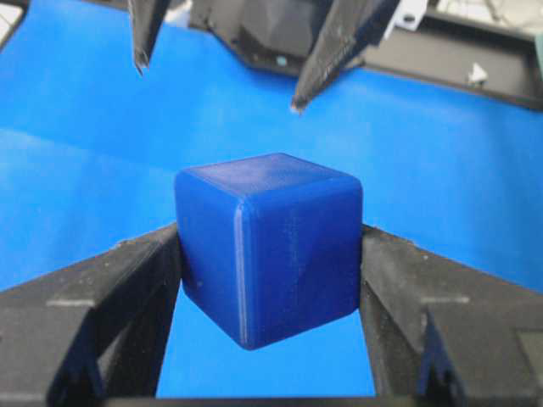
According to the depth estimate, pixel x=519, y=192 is 24 in from the camera.
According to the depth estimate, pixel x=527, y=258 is 22 in from the camera.
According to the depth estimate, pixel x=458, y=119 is 26 in from the camera.
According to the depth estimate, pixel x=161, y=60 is 25 in from the camera.
